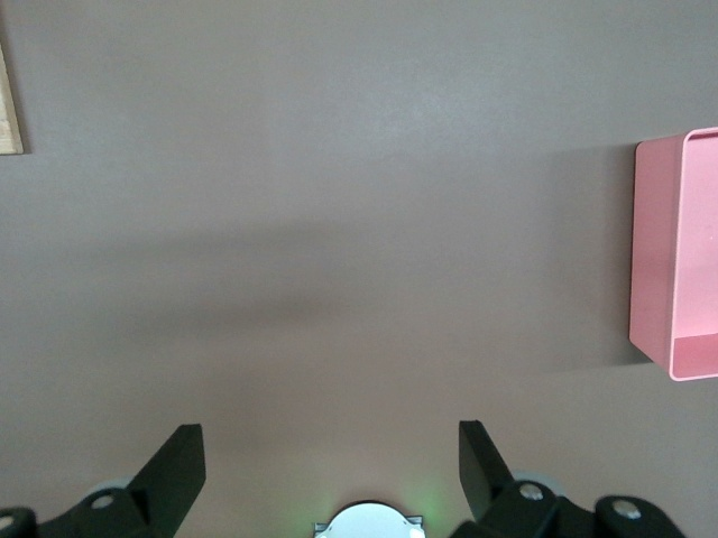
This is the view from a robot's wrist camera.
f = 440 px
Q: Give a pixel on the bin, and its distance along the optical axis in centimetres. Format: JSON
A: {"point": [652, 246], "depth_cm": 58.0}
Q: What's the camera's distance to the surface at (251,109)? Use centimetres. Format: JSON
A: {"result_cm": 56.8}
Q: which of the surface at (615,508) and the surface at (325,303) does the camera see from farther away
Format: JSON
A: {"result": "surface at (325,303)"}
